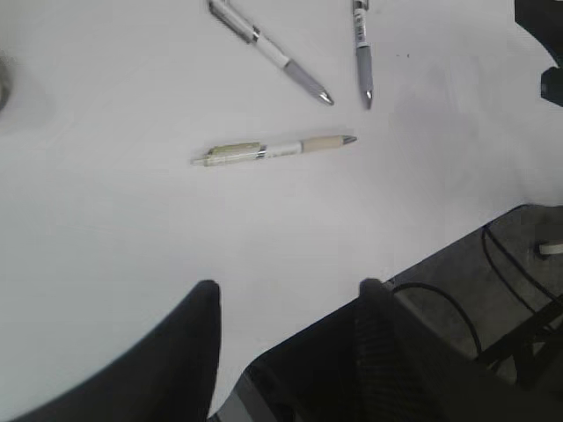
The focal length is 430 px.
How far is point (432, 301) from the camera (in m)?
1.358
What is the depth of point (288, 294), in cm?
38.4
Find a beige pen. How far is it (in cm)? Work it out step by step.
Location: (230, 154)
Endpoints: (195, 159), (353, 136)
Size in the image = √((353 − 195)² + (159 − 136)²) = 160 px
Physical size ≈ 14.2 cm
Distance = focal length × physical size / size in the image = 430 × 14.2 / 160 = 38.2 cm
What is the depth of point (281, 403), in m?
0.732
